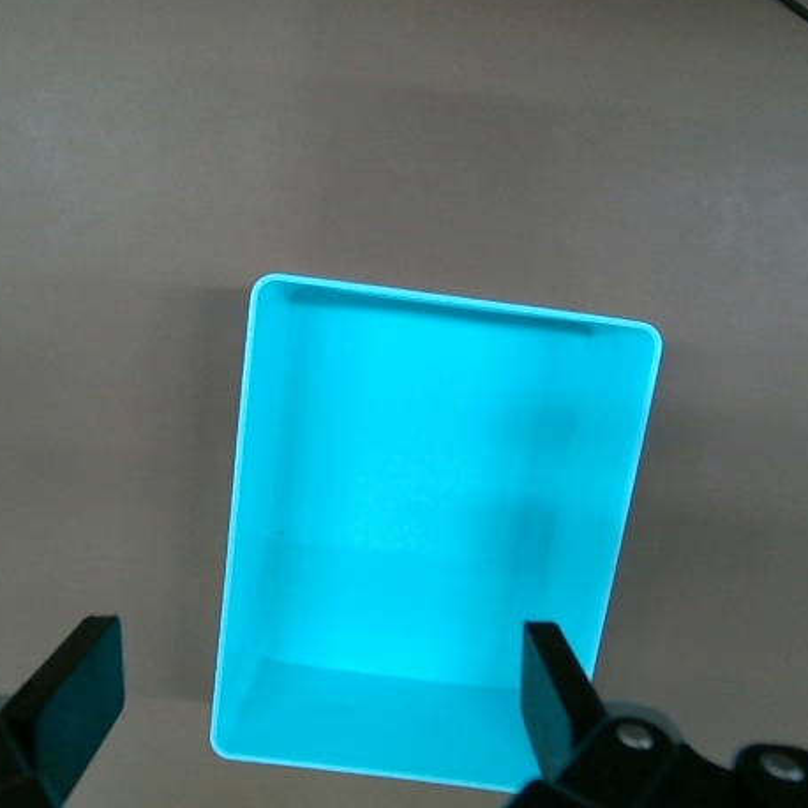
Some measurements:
Moving straight along its axis, the tool tip reaches the level of the turquoise bin at (436, 454) after 33.2 cm.
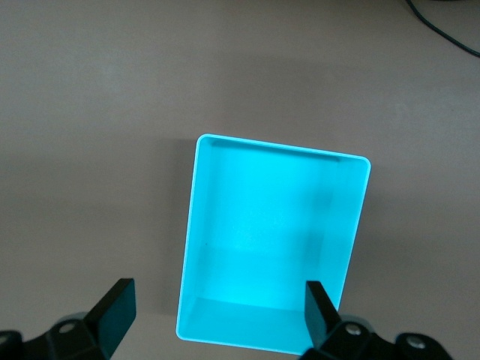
Moving straight along its axis, the tool tip reaches the level of the turquoise bin at (275, 208) after 33.2 cm.
